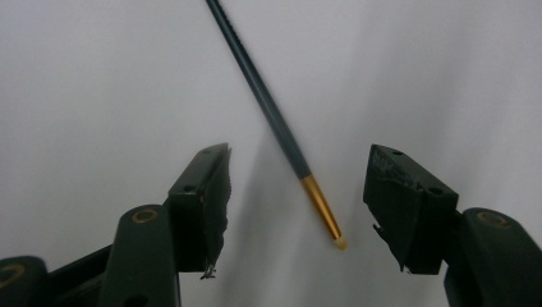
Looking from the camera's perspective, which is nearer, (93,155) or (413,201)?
(413,201)

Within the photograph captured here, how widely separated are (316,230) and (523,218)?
0.367 feet

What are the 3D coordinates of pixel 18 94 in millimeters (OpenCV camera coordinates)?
(-122, -29, 134)

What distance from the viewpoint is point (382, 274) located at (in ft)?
0.484

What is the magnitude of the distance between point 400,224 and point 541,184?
0.413 feet

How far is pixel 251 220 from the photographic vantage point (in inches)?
5.62

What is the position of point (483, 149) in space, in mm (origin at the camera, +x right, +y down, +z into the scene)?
(112, -3, 144)

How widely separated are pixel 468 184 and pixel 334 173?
0.072m

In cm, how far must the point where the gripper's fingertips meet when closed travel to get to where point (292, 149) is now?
2.7

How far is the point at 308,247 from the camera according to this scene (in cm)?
14.5

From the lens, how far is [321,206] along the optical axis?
0.457 feet

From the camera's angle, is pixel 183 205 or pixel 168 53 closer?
pixel 183 205

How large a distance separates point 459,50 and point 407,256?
0.118 m

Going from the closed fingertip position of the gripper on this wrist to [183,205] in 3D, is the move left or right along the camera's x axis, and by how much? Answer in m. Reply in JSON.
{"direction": "left", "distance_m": 0.031}

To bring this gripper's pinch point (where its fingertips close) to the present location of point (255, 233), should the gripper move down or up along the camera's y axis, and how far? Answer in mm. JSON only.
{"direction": "down", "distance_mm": 33}

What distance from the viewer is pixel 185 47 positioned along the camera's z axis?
13.5cm

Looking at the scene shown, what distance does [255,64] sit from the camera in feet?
0.447

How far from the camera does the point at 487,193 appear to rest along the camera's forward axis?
14.6 cm

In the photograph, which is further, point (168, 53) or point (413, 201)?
point (168, 53)

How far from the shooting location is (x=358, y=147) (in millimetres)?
141

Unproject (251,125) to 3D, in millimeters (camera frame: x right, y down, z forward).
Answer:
(-9, -14, 139)

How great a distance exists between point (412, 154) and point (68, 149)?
174 mm

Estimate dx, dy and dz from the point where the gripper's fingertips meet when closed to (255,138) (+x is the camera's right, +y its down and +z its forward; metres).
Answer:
(-0.016, -0.016, 0.027)

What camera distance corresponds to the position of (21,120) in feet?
0.443

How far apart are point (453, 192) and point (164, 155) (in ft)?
0.397
